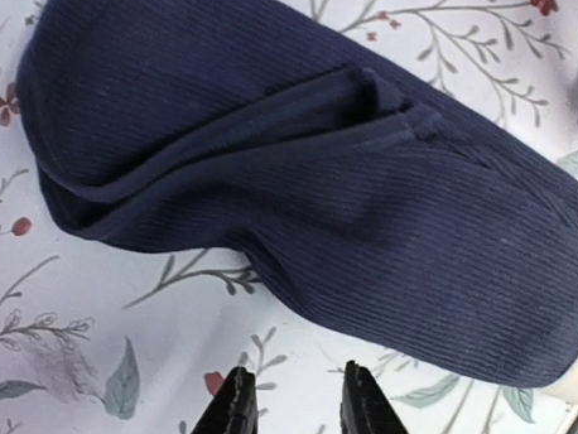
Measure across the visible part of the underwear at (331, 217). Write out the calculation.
True size: about 8.2 cm
Endpoints: (290, 307), (401, 68)
Size in pixels = sqrt((401 - 290)^2 + (307 - 68)^2) = 264 px
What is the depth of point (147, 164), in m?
0.119
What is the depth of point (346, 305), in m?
0.115
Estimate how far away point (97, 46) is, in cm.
11.7
